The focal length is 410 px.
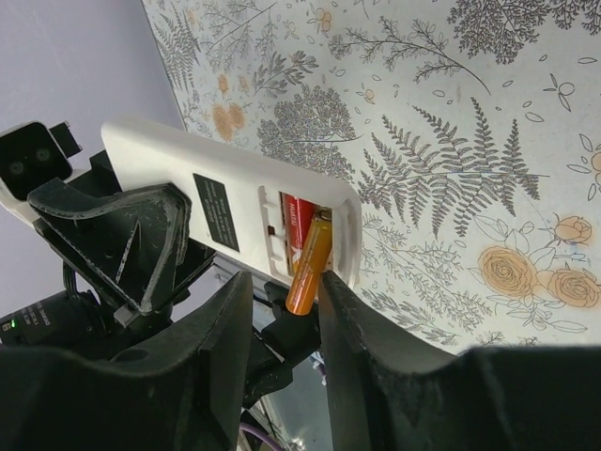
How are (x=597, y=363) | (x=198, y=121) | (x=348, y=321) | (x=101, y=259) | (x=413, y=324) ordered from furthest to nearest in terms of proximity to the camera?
1. (x=198, y=121)
2. (x=413, y=324)
3. (x=101, y=259)
4. (x=348, y=321)
5. (x=597, y=363)

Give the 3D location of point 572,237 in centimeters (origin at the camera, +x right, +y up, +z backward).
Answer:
(15.6, -0.7, -23.6)

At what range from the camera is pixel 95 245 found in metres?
0.224

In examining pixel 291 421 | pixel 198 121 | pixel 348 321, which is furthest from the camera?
pixel 291 421

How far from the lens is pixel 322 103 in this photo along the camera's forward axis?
0.348 m

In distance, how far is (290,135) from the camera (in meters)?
0.404

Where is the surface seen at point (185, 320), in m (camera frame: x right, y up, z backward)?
(-0.028, -0.023, -0.097)

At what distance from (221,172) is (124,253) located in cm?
8.9

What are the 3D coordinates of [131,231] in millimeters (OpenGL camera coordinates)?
(-85, -3, -202)

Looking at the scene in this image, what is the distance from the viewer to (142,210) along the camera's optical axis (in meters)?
0.186

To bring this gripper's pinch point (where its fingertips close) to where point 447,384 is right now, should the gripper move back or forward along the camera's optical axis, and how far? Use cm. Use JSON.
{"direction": "back", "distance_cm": 11.0}

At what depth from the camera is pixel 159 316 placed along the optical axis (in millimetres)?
314

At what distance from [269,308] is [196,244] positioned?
415mm

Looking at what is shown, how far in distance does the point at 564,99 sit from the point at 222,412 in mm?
222

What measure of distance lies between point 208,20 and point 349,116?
212 millimetres

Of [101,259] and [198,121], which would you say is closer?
[101,259]

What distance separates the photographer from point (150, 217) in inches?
7.30

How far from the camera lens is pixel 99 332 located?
287 mm

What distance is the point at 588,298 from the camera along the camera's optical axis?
9.63 inches

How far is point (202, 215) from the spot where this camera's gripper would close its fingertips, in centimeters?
5.3

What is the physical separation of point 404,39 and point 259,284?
45.3 cm

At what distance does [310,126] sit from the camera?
375 millimetres

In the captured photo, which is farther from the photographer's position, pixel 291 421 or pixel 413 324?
pixel 291 421

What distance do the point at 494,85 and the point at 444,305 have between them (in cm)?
18.3

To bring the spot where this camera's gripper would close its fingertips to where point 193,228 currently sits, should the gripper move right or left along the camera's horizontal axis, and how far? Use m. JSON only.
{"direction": "left", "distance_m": 0.044}

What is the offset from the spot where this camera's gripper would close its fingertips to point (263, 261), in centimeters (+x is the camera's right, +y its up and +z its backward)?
(-1.0, 0.5, -2.2)

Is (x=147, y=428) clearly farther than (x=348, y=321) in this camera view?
No
